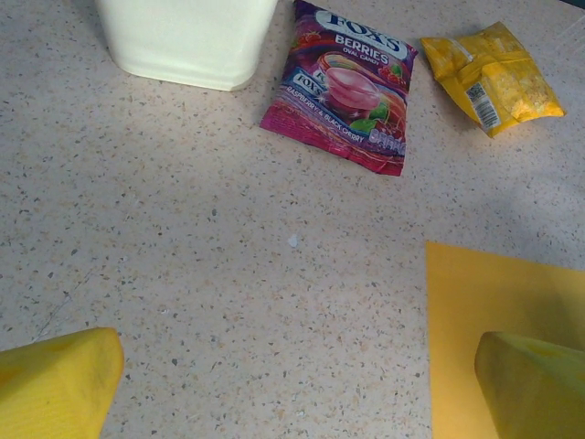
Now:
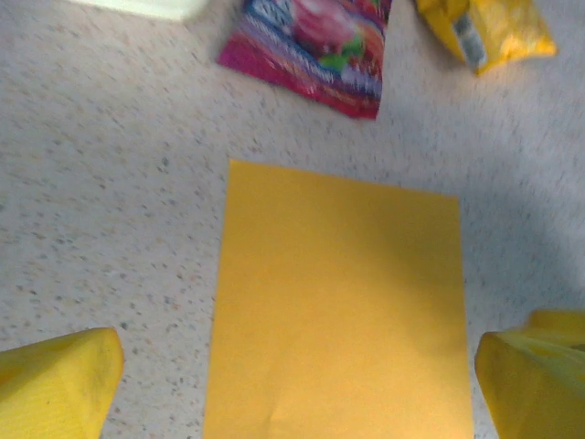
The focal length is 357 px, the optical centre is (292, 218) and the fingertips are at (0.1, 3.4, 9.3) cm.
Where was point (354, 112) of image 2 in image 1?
[380, 169]
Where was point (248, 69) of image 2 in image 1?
[286, 132]
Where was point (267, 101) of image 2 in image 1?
[303, 159]
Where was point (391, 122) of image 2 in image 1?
[414, 177]
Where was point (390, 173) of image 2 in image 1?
[414, 224]
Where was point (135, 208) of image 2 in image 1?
[187, 254]
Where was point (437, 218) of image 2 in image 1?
[458, 266]
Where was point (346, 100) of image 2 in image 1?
[373, 158]
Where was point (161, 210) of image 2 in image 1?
[209, 256]
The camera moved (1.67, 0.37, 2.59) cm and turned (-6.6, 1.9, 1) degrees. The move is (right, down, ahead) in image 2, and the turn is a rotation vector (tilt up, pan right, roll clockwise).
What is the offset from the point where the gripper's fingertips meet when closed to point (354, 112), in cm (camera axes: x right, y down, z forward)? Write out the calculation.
In image 1: (380, 169)
Lens distortion: small
Without the rotation = (380, 169) rotated by (6.6, -1.9, -1) degrees = (368, 125)
Parallax in x = 368 - 354 = 14 px
Pixels from centre = 368 - 292 = 76 px
Depth = (focal length * move right - pixels from centre * move ahead) / parallax = (357 * 1.67 - 76 * 2.59) / 14 = (596.19 - 196.84) / 14 = 399.35 / 14 = 28.5 cm
Right of the camera = (x - centre x) * depth / focal length = (354 - 292) * 28.5 / 357 = 4.9 cm
Down from the camera = (y - centre y) * depth / focal length = (112 - 218) * 28.5 / 357 = -8.5 cm
From the fingertips = (right, down, depth) - fingertips = (4.9, -8.5, 28.5) - (0.1, 3.4, 9.3) = (4.8, -11.9, 19.2) cm
Would the fingertips close on that exact spot? no
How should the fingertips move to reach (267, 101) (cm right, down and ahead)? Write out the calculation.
In image 1: (303, 159)
Lens distortion: small
Without the rotation = (303, 159) rotated by (6.6, -1.9, -1) degrees = (290, 116)
Parallax in x = 290 - 267 = 23 px
Pixels from centre = 290 - 292 = -2 px
Depth = (focal length * move right - pixels from centre * move ahead) / parallax = (357 * 1.67 - (-2) * 2.59) / 23 = (596.19 - (-5.18)) / 23 = 601.37 / 23 = 26.1 cm
Right of the camera = (x - centre x) * depth / focal length = (267 - 292) * 26.1 / 357 = -1.8 cm
Down from the camera = (y - centre y) * depth / focal length = (101 - 218) * 26.1 / 357 = -8.6 cm
From the fingertips = (right, down, depth) - fingertips = (-1.8, -8.6, 26.1) - (0.1, 3.4, 9.3) = (-1.9, -12.0, 16.8) cm
Would the fingertips close on that exact spot? no
